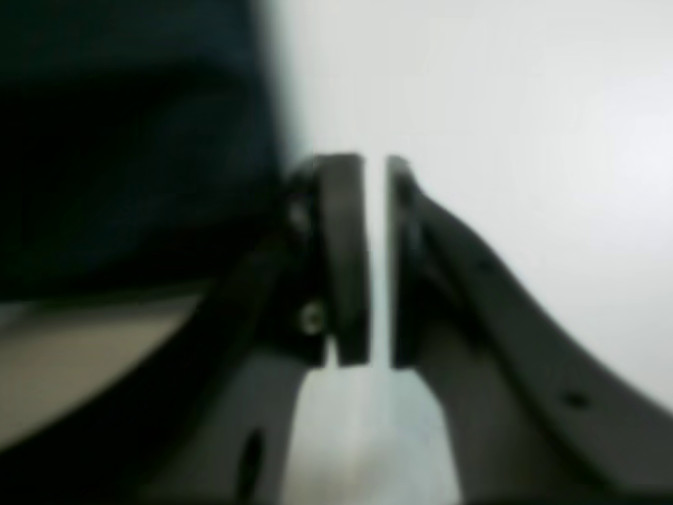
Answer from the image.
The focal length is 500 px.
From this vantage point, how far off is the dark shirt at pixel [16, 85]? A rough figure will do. 0.14 metres
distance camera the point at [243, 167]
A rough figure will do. 0.14 metres
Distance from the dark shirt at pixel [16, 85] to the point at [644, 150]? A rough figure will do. 0.18 metres
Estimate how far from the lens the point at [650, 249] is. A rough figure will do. 0.14 metres
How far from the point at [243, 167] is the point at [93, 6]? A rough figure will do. 0.06 metres
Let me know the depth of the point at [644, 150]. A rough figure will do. 0.14 metres
